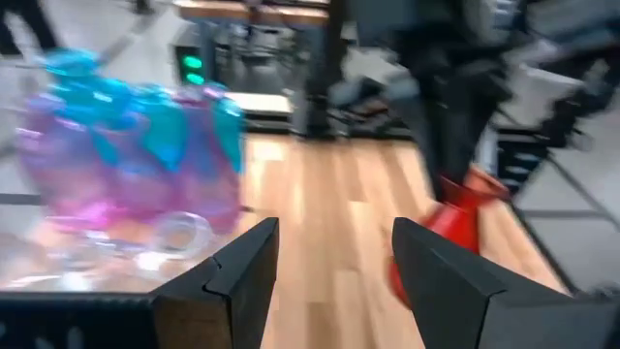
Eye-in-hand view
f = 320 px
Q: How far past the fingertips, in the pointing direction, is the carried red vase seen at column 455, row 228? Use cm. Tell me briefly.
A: Close to 8.5 cm.
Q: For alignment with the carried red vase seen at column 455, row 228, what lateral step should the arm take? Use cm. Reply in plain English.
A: For the carried red vase seen at column 455, row 228: 8.4 cm right.
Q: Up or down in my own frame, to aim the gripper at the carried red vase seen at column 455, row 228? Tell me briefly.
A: Move down.
